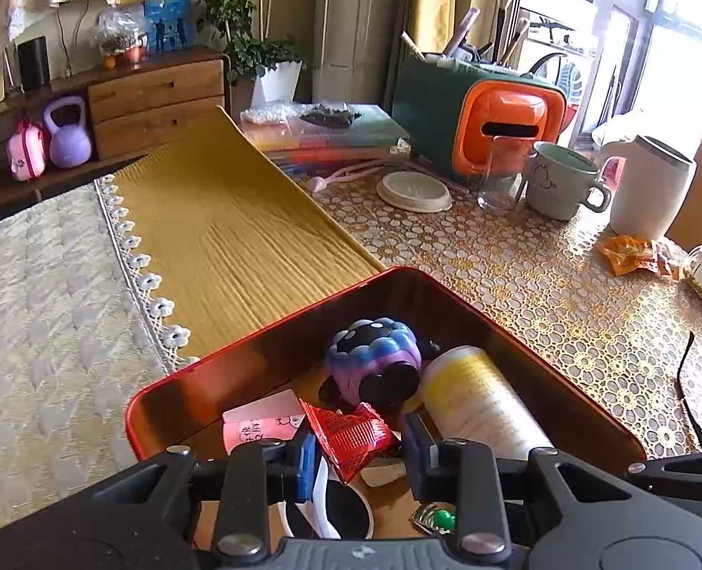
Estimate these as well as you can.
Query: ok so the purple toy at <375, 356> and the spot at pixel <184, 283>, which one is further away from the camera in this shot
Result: The spot at pixel <184, 283>
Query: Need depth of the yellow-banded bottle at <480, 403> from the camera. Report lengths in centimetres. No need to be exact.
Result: 19 cm
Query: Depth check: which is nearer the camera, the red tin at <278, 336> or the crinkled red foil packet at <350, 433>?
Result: The crinkled red foil packet
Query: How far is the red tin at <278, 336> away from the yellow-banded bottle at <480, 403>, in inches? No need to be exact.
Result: 4 in
